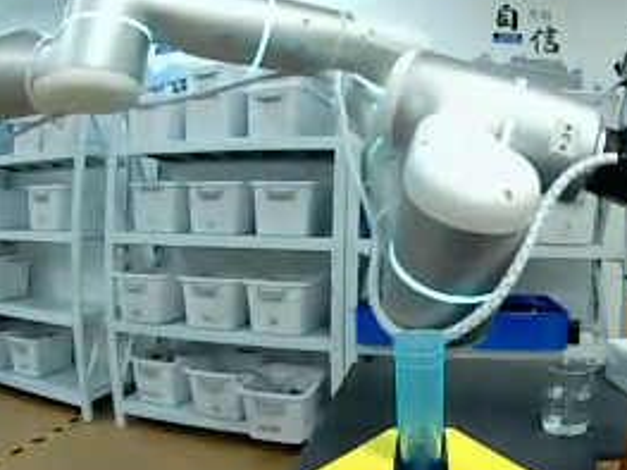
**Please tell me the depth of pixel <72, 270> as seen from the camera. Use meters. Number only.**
2.35

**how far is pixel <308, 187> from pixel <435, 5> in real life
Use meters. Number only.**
1.28

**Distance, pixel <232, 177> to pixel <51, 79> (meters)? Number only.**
2.18

